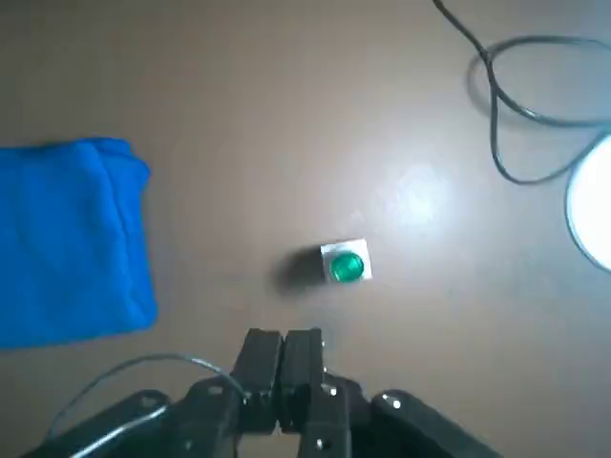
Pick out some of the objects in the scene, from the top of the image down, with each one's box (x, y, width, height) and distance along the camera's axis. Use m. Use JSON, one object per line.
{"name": "black cable", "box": [432, 0, 179, 185], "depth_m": 0.326}
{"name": "white round lamp", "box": [565, 135, 46, 137], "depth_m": 0.321}
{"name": "blue folded cloth", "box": [0, 138, 157, 210], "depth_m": 0.321}
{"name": "white box with green button", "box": [321, 239, 51, 44], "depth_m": 0.259}

